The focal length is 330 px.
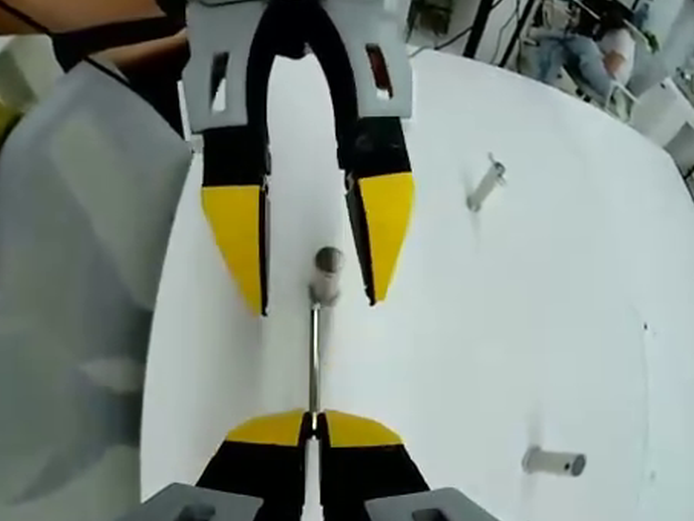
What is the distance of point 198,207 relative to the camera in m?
0.28

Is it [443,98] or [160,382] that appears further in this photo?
[443,98]

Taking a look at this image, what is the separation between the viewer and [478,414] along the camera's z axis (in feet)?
0.77

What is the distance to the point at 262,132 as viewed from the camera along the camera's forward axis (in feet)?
0.36

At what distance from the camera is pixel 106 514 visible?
0.479ft

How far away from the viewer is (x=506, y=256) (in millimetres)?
304

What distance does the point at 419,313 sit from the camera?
0.875ft

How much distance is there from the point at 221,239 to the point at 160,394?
182mm

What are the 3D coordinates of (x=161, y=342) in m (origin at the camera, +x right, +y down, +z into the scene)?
(-0.148, 0.067, 0.226)

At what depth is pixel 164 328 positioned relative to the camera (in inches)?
9.12

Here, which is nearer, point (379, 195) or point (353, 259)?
point (379, 195)

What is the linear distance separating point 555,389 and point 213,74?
353 mm

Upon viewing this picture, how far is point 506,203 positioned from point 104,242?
0.40 metres

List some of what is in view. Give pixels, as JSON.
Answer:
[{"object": "cotter pin", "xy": [316, 357]}]

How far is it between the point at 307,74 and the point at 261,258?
0.38 m

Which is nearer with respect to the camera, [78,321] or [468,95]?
[78,321]

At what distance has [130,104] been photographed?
233mm

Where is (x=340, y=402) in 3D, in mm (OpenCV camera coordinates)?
(-2, 106, 228)
